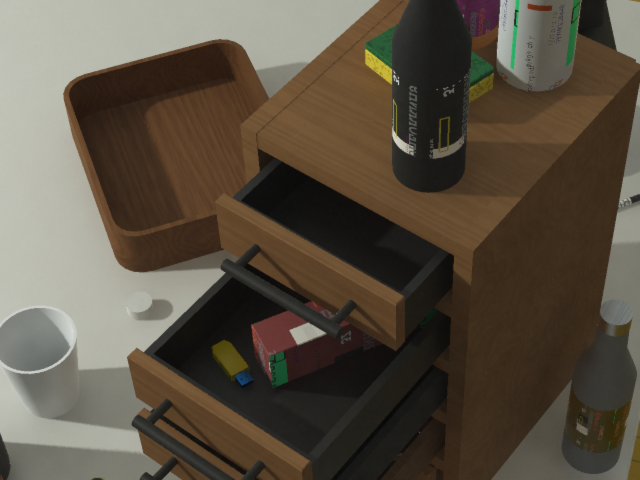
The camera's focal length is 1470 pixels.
[request] What depth does the camera see the bin @ 164,147 at? [m]
[reply] The camera is 1.82 m from the bin @ 164,147.
[request] What's the distance from my viewpoint to the cup @ 39,349? [m]
[reply] Approximately 1.58 m.
[request] For this image, determine the depth of the point at 36,278. [m]
[reply] It's roughly 1.70 m from the lens.
[request] Please tell me the depth of the plug @ 232,363 as seen from the camera. [m]
[reply] The depth is 1.27 m.
[request] Which of these two is further from the camera: the point at 598,91, the point at 546,396?
[reply] That's the point at 546,396.
[request] Give the depth of the point at 205,283 relative to the camera. [m]
[reply] Somewhere near 1.68 m.
